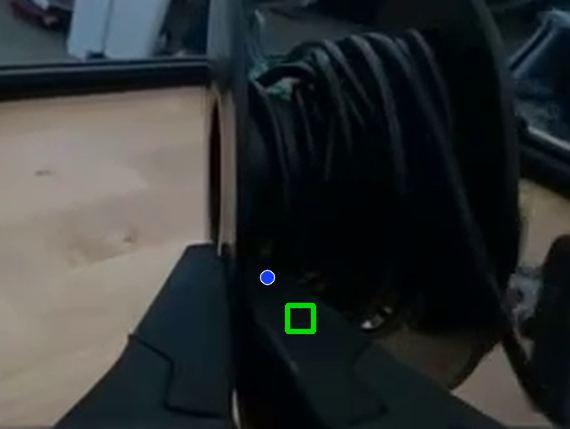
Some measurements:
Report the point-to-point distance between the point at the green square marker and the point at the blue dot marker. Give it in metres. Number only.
0.015
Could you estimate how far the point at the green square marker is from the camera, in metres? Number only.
0.084
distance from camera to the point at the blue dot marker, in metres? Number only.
0.097
